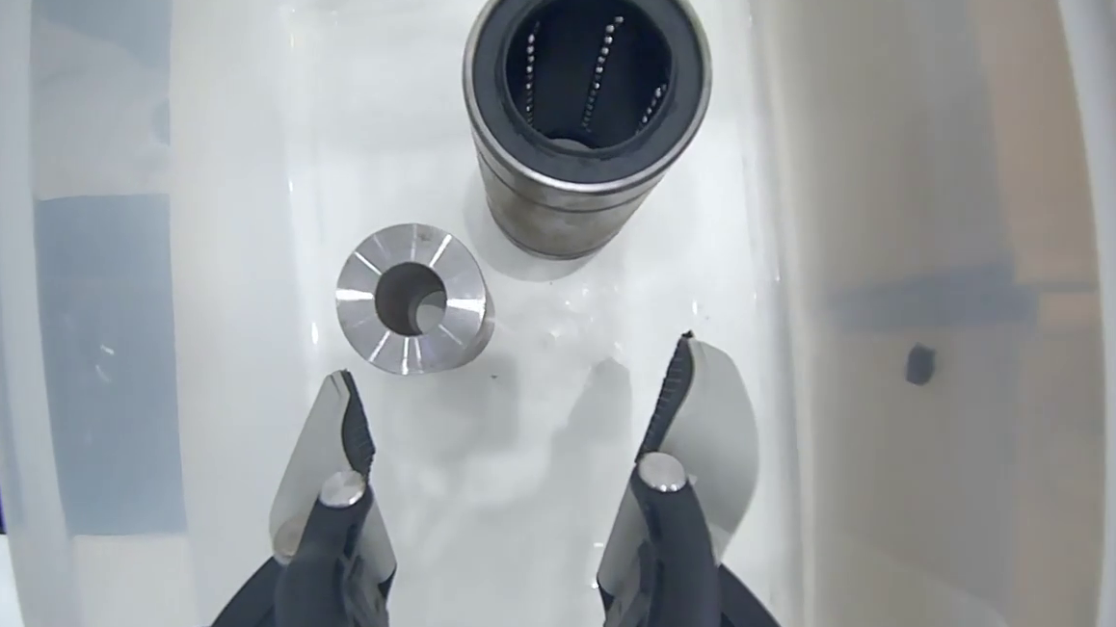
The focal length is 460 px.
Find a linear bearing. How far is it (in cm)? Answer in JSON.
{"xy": [589, 169], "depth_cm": 9.3}
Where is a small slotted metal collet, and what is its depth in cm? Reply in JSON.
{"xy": [411, 300], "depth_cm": 12.1}
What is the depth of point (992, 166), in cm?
8.4
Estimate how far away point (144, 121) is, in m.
0.161
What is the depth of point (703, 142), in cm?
15.8
